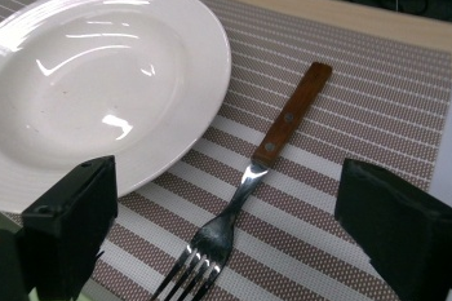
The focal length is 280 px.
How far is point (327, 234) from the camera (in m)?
0.160
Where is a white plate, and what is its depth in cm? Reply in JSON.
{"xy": [91, 80], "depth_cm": 23.2}
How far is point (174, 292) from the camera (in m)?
0.154
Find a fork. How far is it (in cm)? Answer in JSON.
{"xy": [207, 251], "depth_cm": 16.2}
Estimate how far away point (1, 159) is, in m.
0.180
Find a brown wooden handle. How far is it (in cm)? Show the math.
Pixel: (287, 122)
Opposite edges: (282, 108), (301, 120)
Span in pixels = sqrt((301 - 282)^2 + (120 - 108)^2) = 22 px
True span: about 1.5 cm
Distance = focal length * true span / span in pixels = 280 * 1.5 / 22 = 19.1 cm
